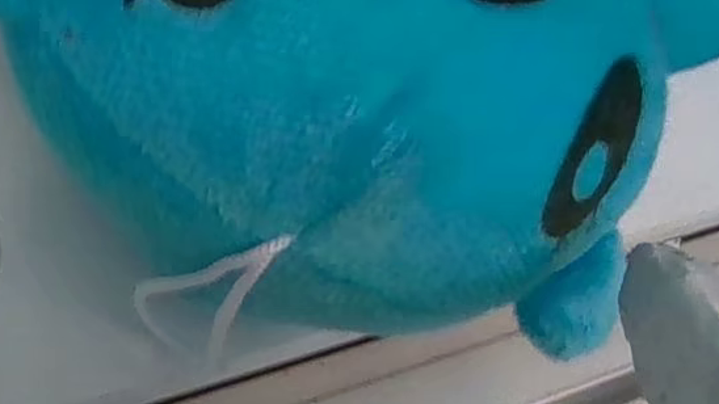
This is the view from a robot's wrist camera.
I'd like to know which is nearer the camera: pixel (306, 135) or pixel (47, 197). -> Pixel (306, 135).
Which has the lower depth value, pixel (685, 193) or pixel (362, 264)? -> Pixel (362, 264).
Can you tell how far pixel (261, 79) is from the camera? -> ~12.4 cm.
Checking: how far is pixel (349, 232) from my camera right now? -> ~13.0 cm.
